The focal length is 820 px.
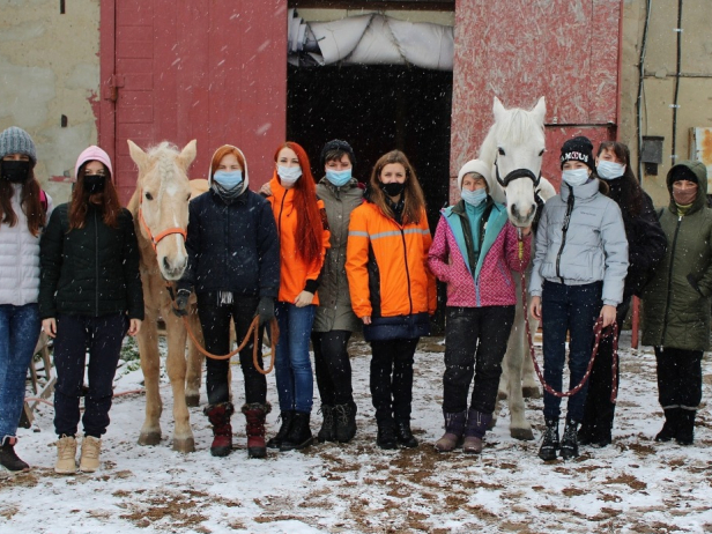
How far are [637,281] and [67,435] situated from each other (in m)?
3.12

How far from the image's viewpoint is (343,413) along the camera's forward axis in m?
4.66

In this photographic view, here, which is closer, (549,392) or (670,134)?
(549,392)

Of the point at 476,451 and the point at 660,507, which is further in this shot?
the point at 476,451

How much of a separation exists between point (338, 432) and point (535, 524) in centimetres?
151

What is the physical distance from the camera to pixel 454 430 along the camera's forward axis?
4.54 meters

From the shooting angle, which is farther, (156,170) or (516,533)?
(156,170)

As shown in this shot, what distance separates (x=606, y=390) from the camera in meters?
4.52

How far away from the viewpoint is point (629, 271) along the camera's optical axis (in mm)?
4483

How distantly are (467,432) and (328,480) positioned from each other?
2.97 feet

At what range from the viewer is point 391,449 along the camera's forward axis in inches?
178

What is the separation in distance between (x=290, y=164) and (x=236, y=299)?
0.79 metres

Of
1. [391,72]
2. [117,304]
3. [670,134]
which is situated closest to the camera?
[117,304]

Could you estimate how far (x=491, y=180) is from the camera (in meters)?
4.55

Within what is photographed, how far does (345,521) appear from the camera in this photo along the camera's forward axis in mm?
3472

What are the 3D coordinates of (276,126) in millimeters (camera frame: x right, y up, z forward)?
(-758, 1350, 7912)

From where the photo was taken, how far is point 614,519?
3.47 metres

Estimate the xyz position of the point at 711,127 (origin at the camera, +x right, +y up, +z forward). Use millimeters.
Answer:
(3555, 1394, 8016)

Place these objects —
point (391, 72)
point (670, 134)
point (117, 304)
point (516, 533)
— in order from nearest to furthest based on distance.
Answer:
1. point (516, 533)
2. point (117, 304)
3. point (670, 134)
4. point (391, 72)

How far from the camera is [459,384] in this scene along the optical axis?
4.47m

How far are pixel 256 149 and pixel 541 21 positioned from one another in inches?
118

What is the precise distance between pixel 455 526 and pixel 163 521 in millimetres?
1231

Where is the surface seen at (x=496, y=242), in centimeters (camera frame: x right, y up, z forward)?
(77, 14, 443)
